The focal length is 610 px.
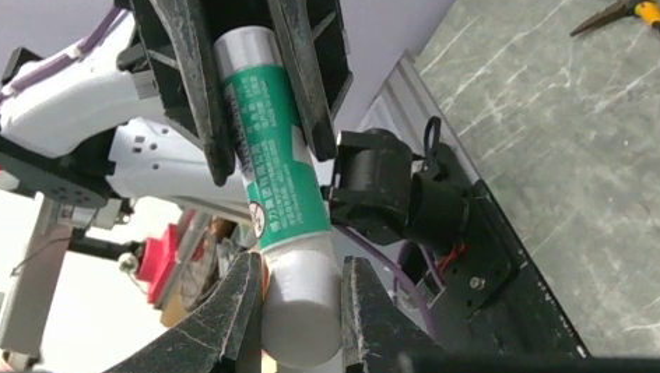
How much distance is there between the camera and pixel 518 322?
0.49 meters

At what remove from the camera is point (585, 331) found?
433 millimetres

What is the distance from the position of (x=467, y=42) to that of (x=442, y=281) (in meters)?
0.28

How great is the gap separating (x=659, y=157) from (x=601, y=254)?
0.263ft

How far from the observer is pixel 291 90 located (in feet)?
0.53

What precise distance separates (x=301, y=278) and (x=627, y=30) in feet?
1.48

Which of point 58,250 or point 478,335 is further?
point 58,250

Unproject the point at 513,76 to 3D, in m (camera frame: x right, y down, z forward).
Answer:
(0.182, -0.109, 0.597)

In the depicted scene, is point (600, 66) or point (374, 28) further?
point (374, 28)

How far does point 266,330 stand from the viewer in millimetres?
134

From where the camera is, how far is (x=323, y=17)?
208mm

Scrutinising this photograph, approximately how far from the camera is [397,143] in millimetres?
529

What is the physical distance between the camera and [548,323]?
46.2cm

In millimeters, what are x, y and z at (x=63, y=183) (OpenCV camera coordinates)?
(-224, -2, 512)

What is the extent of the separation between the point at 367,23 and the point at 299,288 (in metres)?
0.68

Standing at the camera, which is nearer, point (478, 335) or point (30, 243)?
point (478, 335)

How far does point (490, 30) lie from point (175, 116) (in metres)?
0.53

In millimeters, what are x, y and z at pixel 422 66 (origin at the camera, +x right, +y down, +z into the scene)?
(117, -151, 762)

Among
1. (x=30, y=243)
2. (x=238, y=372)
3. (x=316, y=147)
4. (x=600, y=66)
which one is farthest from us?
(x=30, y=243)

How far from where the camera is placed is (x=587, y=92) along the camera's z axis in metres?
0.50

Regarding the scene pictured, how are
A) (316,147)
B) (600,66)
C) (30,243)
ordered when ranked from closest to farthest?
(316,147), (600,66), (30,243)

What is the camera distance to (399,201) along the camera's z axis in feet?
1.68

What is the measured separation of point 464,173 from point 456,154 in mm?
34
